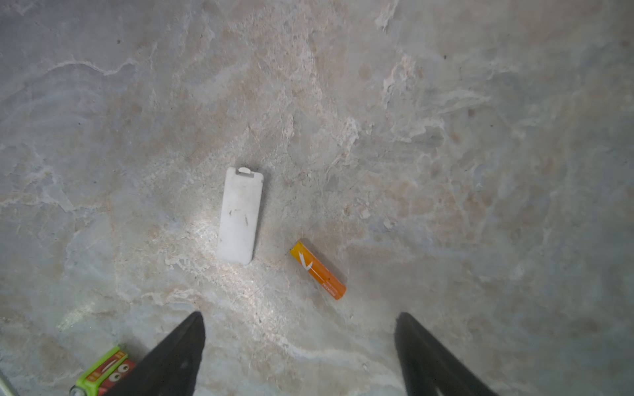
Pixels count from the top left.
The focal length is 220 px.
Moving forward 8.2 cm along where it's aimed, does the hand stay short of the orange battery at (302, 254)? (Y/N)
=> N
